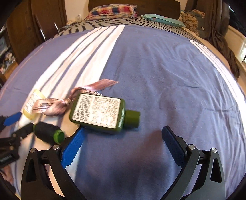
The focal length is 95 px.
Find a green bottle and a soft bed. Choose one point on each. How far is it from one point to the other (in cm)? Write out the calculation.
Green bottle: pixel (98, 113), depth ≈ 10.0 cm
Soft bed: pixel (177, 74), depth ≈ 17.7 cm
Gap across the image ≈ 16.2 cm
Depth gap = 17.7 - 10.0 = 7.7 cm
Straight-line distance = √(gap across the image² + depth gap²) = √(16.2² + 7.7²) = 17.9 cm
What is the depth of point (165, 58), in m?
0.216
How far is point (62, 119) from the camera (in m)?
0.121
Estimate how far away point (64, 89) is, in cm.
15.4
